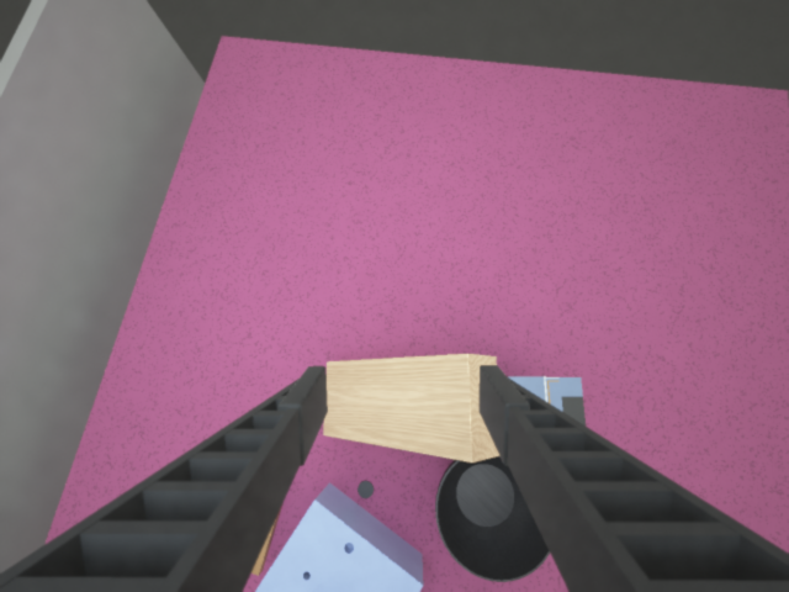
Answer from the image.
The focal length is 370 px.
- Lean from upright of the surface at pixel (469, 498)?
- 90°
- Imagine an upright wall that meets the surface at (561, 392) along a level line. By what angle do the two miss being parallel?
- 90°
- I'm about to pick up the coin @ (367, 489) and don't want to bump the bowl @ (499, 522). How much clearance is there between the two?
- 76 mm
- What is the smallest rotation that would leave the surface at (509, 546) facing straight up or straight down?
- 60°
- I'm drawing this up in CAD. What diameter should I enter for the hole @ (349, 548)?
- 9 mm
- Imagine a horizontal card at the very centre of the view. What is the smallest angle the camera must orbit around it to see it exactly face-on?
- 14°
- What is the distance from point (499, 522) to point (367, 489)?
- 145 mm
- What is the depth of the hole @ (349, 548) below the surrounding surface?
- 11 mm
